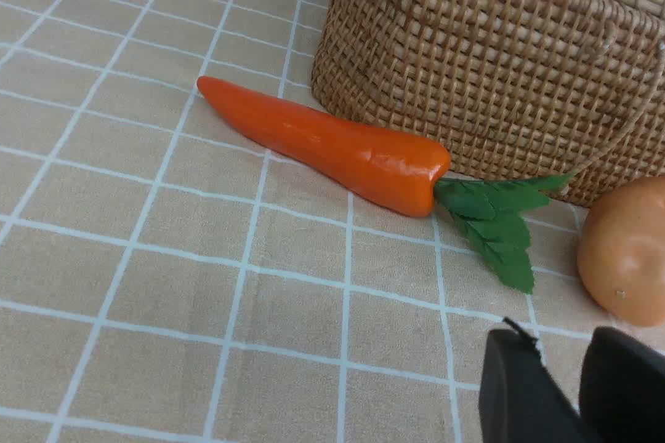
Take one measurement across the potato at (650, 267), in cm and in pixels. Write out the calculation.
True size ≈ 8.3 cm
Endpoints: (645, 326), (660, 177)
Size in pixels = √((660 - 645)² + (326 - 177)²) = 150 px
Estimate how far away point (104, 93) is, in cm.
30.9
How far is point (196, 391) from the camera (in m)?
0.207
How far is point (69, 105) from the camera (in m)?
0.293
